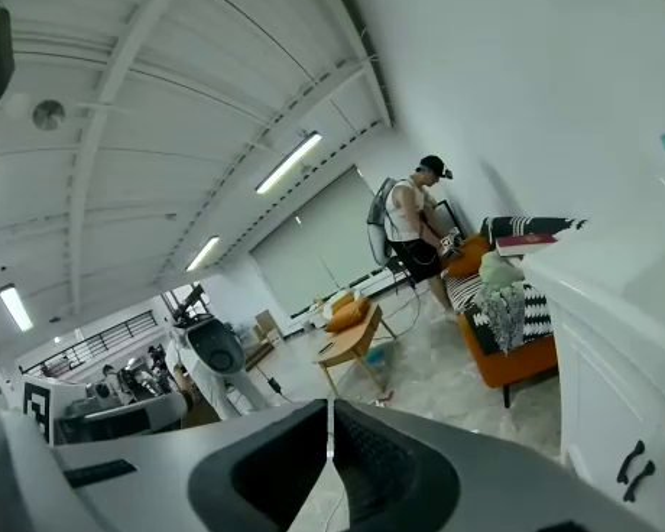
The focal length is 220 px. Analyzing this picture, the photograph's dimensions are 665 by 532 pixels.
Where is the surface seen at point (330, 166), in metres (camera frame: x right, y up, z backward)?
(-0.046, 2.005, -4.298)

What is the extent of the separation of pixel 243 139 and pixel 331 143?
1814mm

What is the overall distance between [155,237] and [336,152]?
140.30 inches

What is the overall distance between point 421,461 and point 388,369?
1858 millimetres

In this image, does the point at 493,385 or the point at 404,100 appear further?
the point at 404,100

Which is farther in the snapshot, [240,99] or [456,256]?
[240,99]

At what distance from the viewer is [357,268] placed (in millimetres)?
4511

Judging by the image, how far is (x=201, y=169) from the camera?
2.464 m

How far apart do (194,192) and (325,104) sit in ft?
7.064

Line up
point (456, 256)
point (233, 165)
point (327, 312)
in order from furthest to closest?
1. point (327, 312)
2. point (233, 165)
3. point (456, 256)

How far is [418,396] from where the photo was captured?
3.852ft

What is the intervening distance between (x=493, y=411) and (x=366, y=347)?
933mm

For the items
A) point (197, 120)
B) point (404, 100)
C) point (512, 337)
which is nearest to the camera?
point (512, 337)

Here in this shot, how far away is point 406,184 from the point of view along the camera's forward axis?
166.3cm

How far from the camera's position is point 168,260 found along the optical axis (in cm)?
378.1

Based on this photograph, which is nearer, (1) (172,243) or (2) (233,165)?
(2) (233,165)

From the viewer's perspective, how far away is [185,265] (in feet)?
12.966

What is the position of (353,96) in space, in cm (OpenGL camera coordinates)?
(28.7, 242.8, -276.1)

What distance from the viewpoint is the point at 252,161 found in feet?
8.986

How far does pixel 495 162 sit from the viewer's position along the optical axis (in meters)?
1.204

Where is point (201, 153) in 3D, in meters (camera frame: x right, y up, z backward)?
(-1.499, 1.331, -2.229)

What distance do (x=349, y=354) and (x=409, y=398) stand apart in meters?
0.504

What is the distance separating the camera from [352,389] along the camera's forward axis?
1.656 metres
